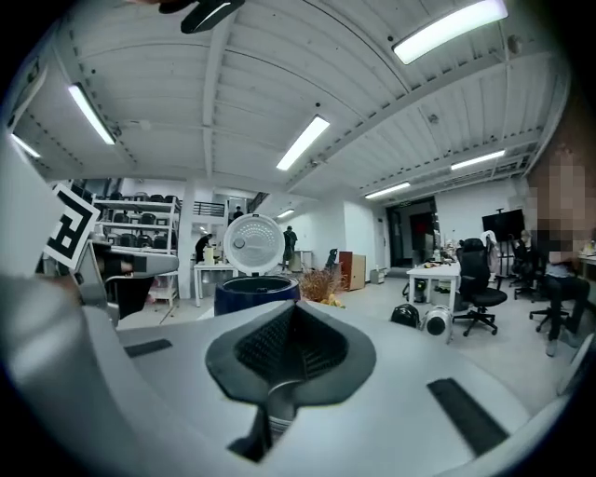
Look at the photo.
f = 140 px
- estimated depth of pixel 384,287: 10.5 feet
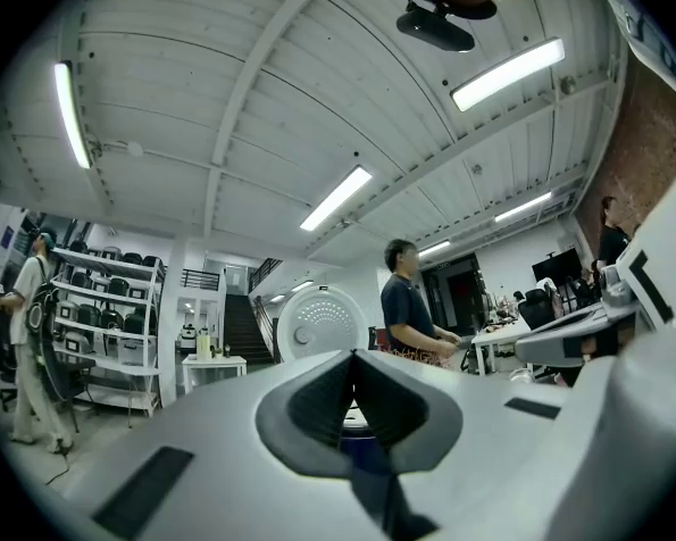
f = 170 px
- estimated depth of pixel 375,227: 10.5 feet
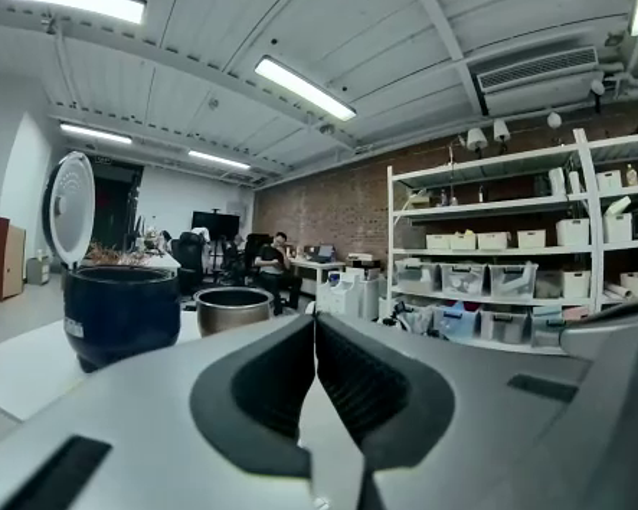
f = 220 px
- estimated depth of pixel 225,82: 5.9 feet
